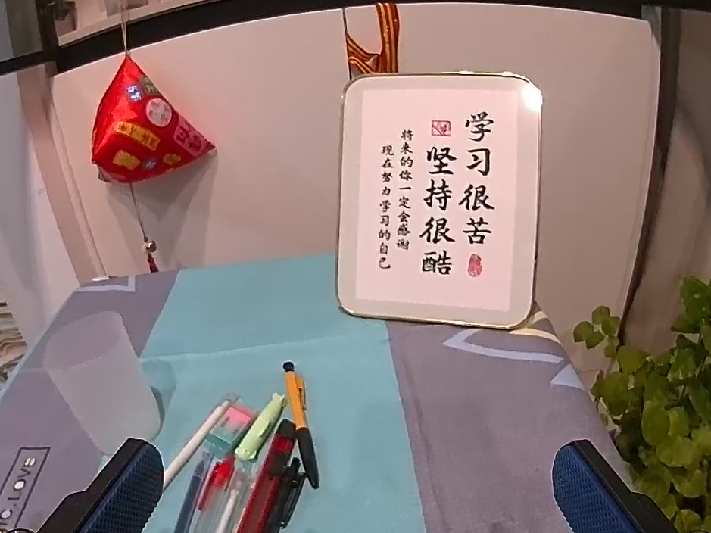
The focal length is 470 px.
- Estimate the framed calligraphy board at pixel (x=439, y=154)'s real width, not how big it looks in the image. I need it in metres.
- approx. 0.189 m
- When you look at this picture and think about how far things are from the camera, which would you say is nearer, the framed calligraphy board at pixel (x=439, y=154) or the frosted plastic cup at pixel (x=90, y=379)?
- the frosted plastic cup
